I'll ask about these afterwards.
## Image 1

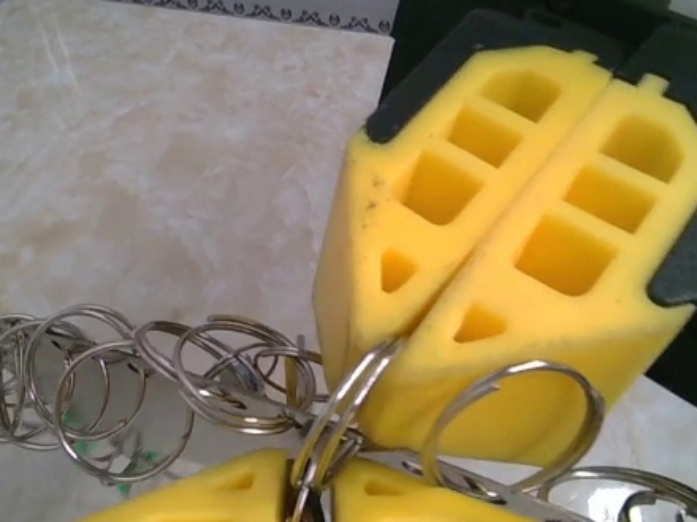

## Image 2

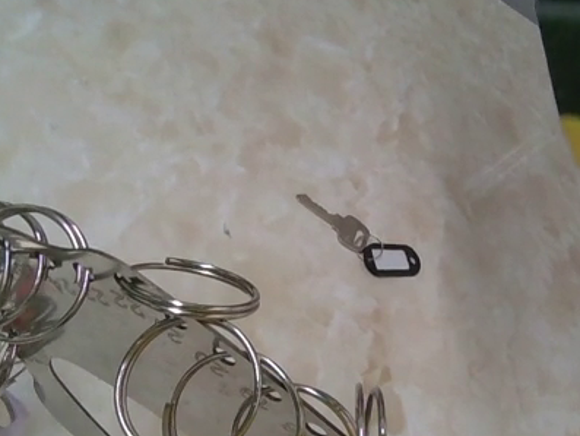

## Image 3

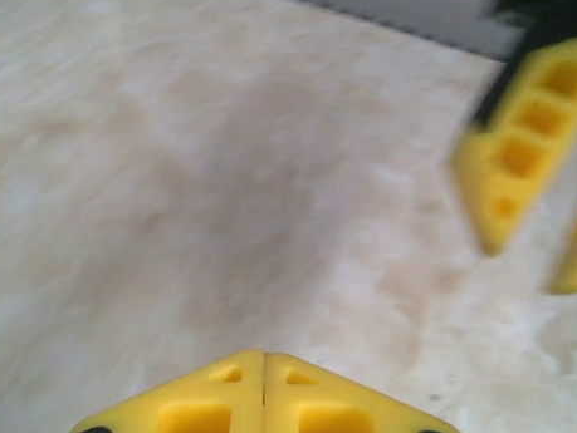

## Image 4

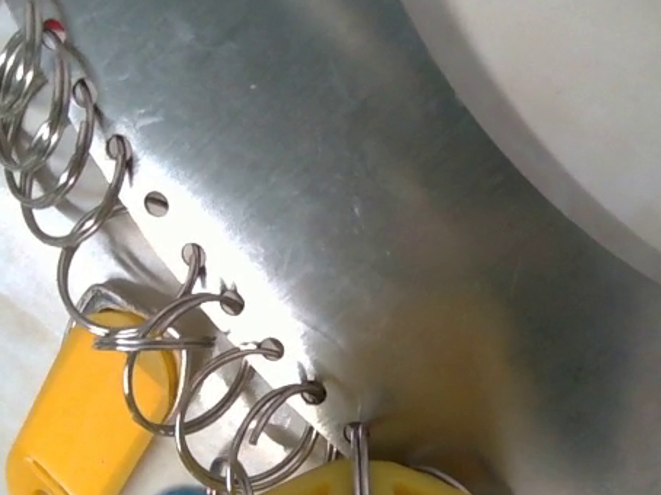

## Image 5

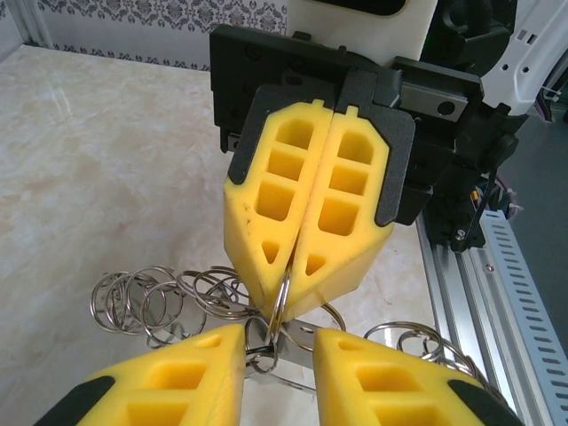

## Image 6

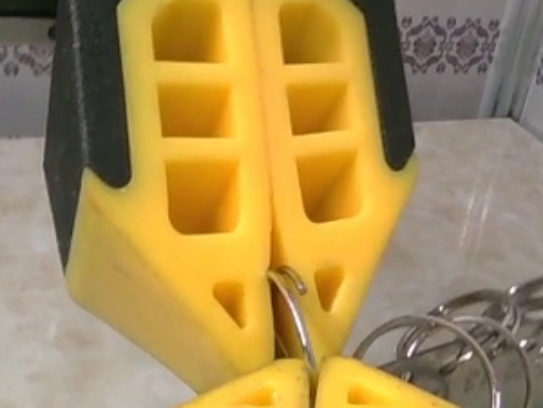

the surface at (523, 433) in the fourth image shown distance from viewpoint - 8.8 cm.
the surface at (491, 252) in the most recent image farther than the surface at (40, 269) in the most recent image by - 7.7 cm.
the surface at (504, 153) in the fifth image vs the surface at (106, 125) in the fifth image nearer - The surface at (504, 153) in the fifth image.
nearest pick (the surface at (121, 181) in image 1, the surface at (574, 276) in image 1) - The surface at (574, 276) in image 1.
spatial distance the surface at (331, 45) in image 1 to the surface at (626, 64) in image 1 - 57.8 cm.
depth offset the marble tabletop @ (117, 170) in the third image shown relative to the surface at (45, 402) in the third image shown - 11.6 cm.
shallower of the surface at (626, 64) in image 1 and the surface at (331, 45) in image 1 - The surface at (626, 64) in image 1.
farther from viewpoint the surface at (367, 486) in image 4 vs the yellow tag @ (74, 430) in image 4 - The yellow tag @ (74, 430) in image 4.
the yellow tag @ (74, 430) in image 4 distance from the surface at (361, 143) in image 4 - 7.0 cm.
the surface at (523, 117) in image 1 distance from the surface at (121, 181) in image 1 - 46.5 cm.
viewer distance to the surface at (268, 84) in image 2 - 39.4 cm.
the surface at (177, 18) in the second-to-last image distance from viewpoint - 66.6 cm.
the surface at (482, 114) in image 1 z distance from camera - 9.3 cm.
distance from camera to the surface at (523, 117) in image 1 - 9.2 cm.
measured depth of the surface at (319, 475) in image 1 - 7.9 cm.
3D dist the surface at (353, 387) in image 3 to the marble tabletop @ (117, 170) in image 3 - 33.7 cm.
